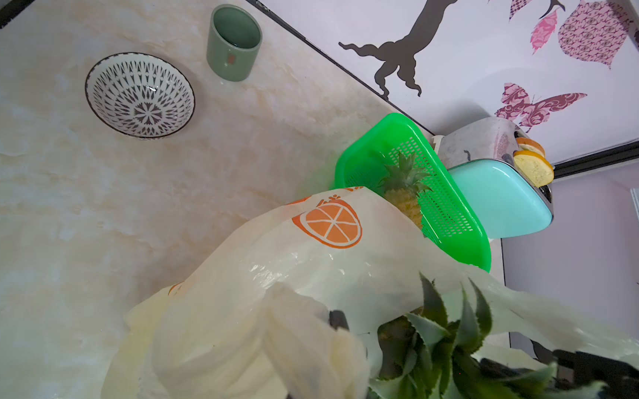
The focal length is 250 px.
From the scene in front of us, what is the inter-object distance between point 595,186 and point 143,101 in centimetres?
107.8

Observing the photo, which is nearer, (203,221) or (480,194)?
(203,221)

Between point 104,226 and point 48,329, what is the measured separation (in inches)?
4.21

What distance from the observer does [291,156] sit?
1.543 ft

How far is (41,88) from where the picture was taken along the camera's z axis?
314mm

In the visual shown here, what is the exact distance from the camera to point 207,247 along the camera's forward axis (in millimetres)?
368

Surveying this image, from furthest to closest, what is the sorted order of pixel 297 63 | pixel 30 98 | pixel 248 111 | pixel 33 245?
pixel 297 63 → pixel 248 111 → pixel 30 98 → pixel 33 245

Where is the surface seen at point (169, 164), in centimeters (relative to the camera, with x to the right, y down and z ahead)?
(-21.9, -4.9, 36.7)

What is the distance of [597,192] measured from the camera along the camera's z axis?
67.2 centimetres

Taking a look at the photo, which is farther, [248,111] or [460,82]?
[460,82]

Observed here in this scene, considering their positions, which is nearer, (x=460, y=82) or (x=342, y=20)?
(x=342, y=20)

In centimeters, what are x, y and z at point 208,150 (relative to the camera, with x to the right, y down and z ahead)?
(-17.7, -7.5, 39.8)

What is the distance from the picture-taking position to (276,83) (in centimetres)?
49.0

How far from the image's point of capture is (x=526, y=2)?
0.435 meters

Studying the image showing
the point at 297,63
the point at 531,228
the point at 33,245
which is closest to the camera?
the point at 33,245

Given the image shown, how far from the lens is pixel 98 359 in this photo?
292 millimetres

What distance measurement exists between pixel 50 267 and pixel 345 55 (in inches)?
24.89

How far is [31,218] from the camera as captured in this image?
0.288m

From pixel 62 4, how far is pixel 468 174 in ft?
2.430

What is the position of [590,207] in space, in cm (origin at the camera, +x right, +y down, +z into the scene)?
(75.0, 2.0, 67.5)

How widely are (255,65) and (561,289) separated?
3.048ft

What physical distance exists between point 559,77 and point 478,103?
0.525ft

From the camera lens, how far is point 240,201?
0.406m
